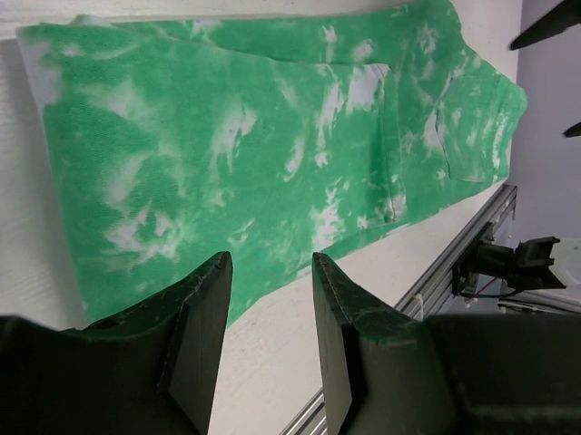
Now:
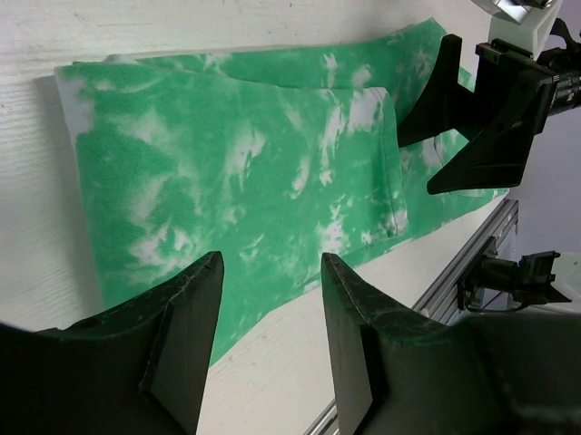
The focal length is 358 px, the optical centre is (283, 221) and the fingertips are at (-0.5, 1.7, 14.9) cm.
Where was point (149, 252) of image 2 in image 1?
[127, 237]
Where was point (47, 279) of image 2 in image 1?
[18, 264]
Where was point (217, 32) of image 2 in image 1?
out of view
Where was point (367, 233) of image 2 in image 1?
[363, 218]
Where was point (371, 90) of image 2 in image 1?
[372, 66]
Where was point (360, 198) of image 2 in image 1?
[357, 181]
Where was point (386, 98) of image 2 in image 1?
[388, 75]
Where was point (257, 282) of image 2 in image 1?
[246, 268]
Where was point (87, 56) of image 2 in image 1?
[57, 18]
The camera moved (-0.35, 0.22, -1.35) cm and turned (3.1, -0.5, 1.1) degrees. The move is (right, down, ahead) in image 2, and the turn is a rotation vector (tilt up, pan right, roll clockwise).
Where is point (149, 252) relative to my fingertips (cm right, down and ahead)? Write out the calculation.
Same point in image 1: (127, 237)
Lens distortion: small
With the camera's turn undone = (127, 237) rotated by (-3.1, 0.5, -1.1) degrees = (131, 259)
Disparity in x = 131 − 149 = -18 px
Pixels from centre = 131 − 283 = -152 px
Depth = (focal length × move right − pixels from centre × move ahead) / disparity = (358 × (-0.35) − (-152) × (-1.35)) / (-18) = (-125.3 − 205.2) / (-18) = -330.5 / (-18) = 18.4 cm
Right of the camera = (x − centre x) × depth / focal length = (149 − 283) × 18.4 / 358 = -6.9 cm
Down from the camera = (y − centre y) × depth / focal length = (252 − 221) × 18.4 / 358 = 1.6 cm
Offset = (right, down, depth) − fingertips = (-6.9, 1.6, 18.4) − (-0.5, 1.7, 14.9) = (-6.4, -0.1, 3.5) cm
Between the fingers? no
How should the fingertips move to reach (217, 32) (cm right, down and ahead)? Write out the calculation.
Same point in image 1: out of view, so can't triangulate
Depth by eye ≈ 23.1 cm
Right of the camera ≈ -4.3 cm
Down from the camera ≈ -12.4 cm
Offset = (right, down, depth) − fingertips = (-4.3, -12.4, 23.1) − (-0.5, 1.7, 14.9) = (-3.8, -14.1, 8.2) cm
Between the fingers? no
